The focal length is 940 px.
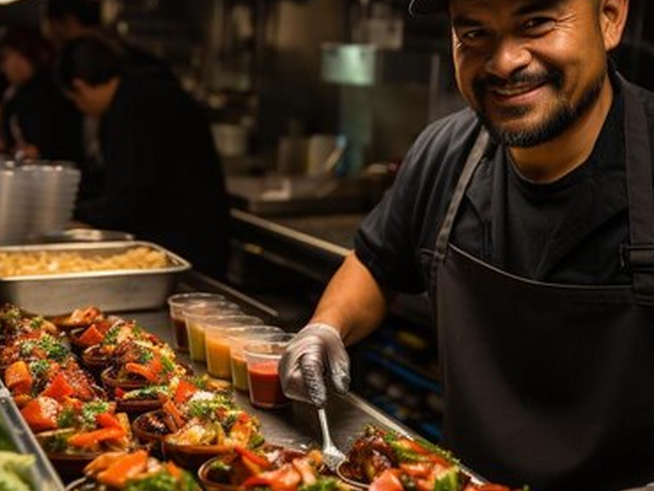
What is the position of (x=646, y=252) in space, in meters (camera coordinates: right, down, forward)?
(0.74, 0.02, 2.18)

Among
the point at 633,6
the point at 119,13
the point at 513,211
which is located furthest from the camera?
the point at 119,13

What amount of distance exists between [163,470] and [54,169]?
9.73 feet

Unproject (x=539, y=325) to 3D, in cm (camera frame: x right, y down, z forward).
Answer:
(52, 20, 229)

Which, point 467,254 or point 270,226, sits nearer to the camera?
point 467,254

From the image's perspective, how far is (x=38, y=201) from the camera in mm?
4237

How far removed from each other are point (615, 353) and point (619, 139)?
540 millimetres

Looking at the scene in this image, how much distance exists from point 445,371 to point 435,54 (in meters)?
3.69

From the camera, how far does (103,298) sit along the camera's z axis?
3368 millimetres

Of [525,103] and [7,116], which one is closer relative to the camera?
[525,103]

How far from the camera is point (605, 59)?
2323mm

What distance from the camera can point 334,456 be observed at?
7.08ft

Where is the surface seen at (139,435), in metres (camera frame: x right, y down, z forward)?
(-0.42, 0.42, 2.07)

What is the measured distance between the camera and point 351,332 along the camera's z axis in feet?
9.36

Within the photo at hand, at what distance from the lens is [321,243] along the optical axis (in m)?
5.44

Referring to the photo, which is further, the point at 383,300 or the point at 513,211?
the point at 383,300

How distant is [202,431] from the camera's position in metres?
2.01

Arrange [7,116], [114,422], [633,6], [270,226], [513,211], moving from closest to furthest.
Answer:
[114,422] < [513,211] < [633,6] < [270,226] < [7,116]

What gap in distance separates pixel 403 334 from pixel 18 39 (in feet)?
15.7

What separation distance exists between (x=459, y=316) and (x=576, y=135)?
1.82ft

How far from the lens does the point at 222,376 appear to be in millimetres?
2769

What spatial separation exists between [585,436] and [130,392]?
3.66 ft

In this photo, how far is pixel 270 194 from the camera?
659 cm
